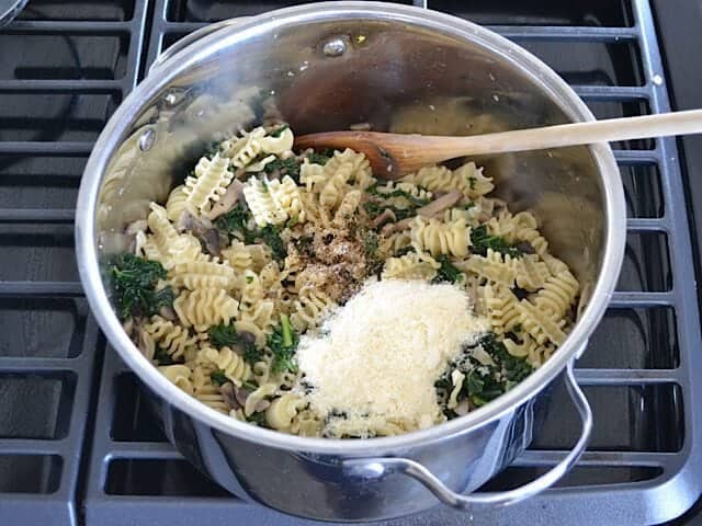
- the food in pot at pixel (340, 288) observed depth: 0.704 m
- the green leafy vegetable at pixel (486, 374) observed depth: 0.677 m
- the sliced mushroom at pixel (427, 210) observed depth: 0.735 m
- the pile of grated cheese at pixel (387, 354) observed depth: 0.663 m
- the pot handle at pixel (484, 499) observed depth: 0.579 m
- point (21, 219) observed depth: 0.719 m
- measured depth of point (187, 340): 0.693 m
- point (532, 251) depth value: 0.728 m
